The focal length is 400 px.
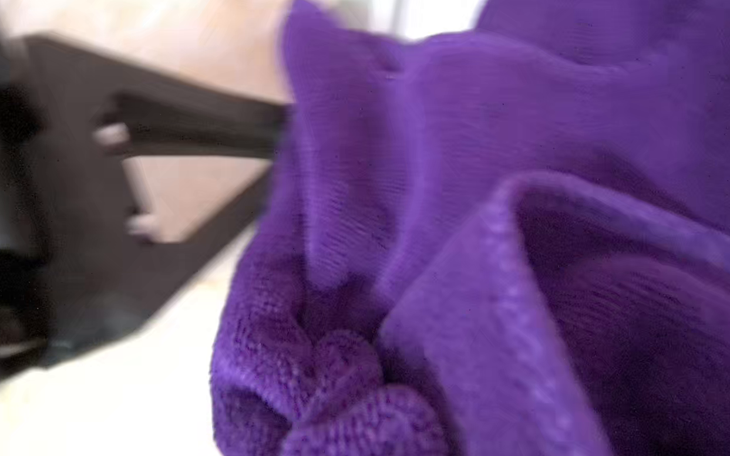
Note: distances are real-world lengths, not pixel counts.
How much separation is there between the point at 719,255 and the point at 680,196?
1.5 centimetres

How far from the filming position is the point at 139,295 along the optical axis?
0.282ft

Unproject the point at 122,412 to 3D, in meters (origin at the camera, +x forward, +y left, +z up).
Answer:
(0.168, 0.109, -0.077)

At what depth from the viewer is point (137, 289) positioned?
86 mm

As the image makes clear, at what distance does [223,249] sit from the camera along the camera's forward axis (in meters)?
0.104

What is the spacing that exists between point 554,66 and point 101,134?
109 millimetres

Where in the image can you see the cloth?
(559, 243)

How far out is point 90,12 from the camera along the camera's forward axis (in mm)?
247

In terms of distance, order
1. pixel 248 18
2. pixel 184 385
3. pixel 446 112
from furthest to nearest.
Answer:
pixel 248 18
pixel 184 385
pixel 446 112

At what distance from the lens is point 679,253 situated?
0.082 m

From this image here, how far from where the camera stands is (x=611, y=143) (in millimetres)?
95

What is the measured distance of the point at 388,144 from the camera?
0.105 m

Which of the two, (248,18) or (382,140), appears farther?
(248,18)

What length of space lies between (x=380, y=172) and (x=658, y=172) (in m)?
0.061

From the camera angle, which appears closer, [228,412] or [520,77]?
[228,412]

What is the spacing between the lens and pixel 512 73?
10.0cm

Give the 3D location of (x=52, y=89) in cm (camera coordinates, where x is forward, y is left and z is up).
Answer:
(8.2, 7.0, 2.9)
